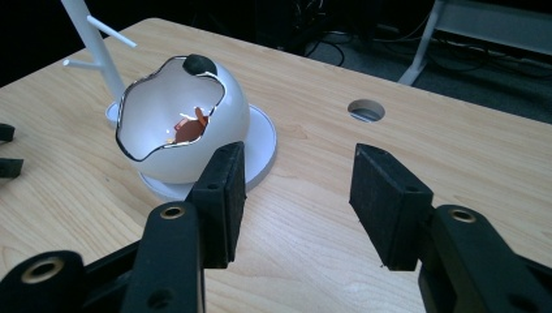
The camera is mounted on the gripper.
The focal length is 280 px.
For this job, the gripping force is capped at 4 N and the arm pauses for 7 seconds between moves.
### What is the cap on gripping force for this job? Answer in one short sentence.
The gripping force is capped at 4 N.

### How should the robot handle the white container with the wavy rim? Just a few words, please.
Grip it gently, keep it upright.

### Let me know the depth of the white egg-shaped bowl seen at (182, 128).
Around 31.2 cm.

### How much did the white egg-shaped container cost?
Can't tell from the photo.

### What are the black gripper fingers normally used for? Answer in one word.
Grasping

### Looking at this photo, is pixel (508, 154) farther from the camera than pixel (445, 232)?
Yep.

